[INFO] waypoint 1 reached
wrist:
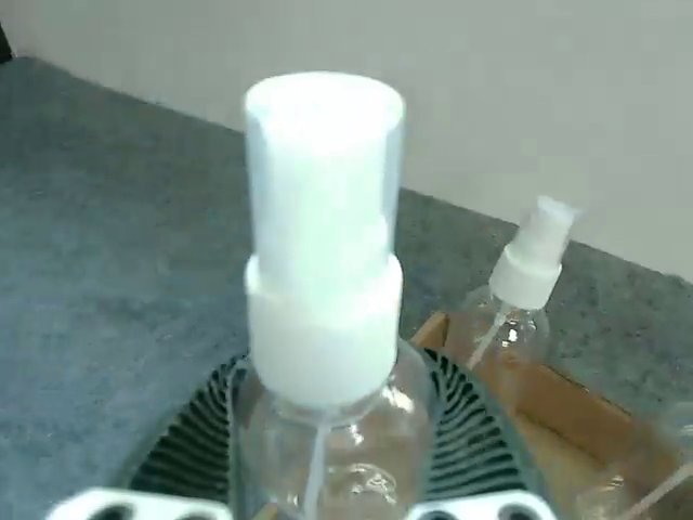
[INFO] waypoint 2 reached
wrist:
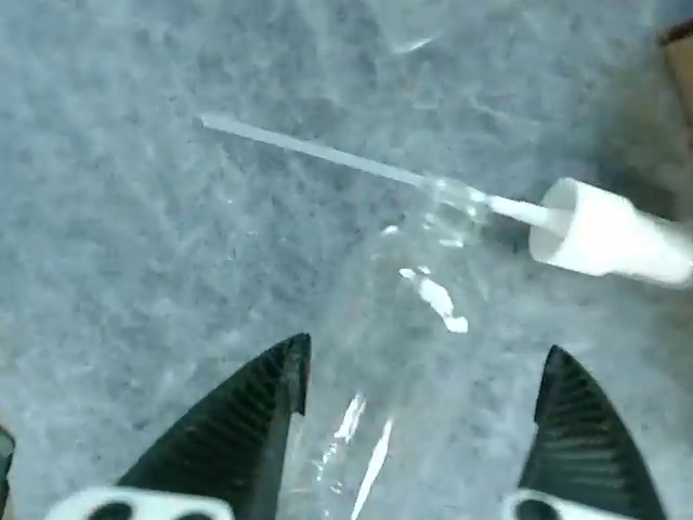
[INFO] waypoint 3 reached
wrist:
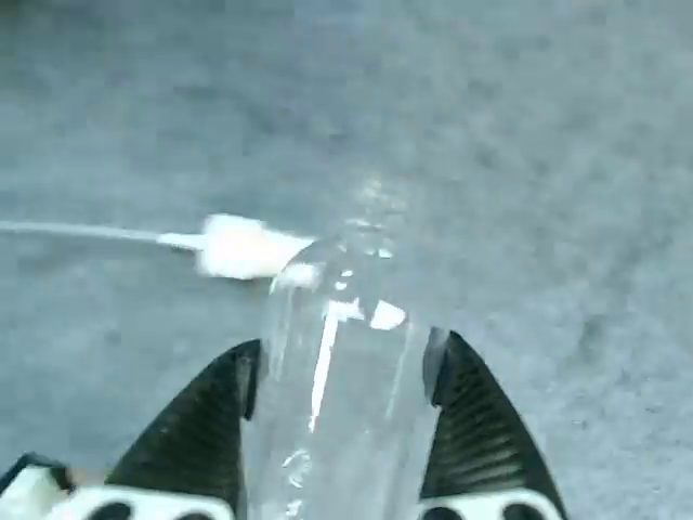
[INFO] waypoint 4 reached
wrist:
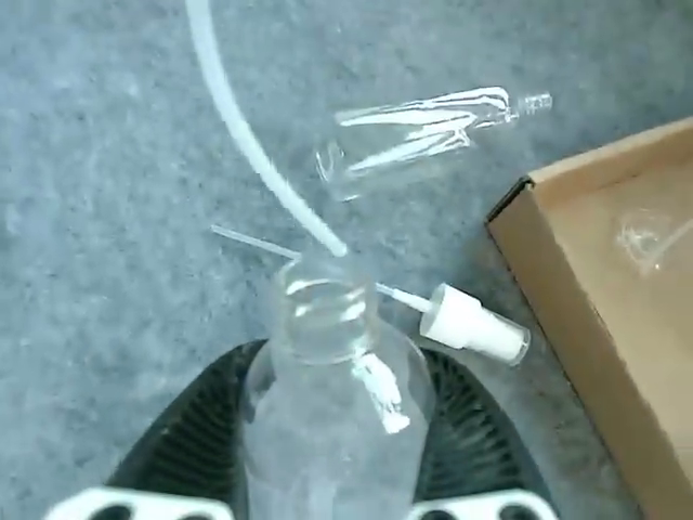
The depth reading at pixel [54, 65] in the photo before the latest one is 16.7 cm.
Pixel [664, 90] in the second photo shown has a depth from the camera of 13.1 cm.
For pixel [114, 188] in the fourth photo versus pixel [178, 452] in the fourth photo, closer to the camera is pixel [178, 452] in the fourth photo.
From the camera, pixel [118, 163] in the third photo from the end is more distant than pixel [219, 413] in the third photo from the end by 4.0 cm.
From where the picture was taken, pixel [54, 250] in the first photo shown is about 35.2 cm away.
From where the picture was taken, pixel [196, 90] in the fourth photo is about 23.1 cm away.
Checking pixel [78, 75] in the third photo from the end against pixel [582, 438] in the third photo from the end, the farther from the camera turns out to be pixel [78, 75] in the third photo from the end.
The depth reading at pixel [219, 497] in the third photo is 8.0 cm.
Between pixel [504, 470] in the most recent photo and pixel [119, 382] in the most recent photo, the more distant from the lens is pixel [119, 382] in the most recent photo.
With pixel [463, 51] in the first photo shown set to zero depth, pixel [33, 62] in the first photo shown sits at 23.6 cm.
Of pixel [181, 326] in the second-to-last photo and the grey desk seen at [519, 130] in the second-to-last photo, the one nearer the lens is the grey desk seen at [519, 130] in the second-to-last photo.
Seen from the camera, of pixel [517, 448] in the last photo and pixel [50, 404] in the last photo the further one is pixel [50, 404] in the last photo.
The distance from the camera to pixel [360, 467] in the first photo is 9.7 cm.
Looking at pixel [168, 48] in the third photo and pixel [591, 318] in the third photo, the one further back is pixel [591, 318] in the third photo.
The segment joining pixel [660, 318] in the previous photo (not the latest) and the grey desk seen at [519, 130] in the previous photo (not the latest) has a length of 10.1 cm.
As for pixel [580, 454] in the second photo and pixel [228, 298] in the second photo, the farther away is pixel [228, 298] in the second photo.
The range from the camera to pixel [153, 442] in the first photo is 8.4 cm.
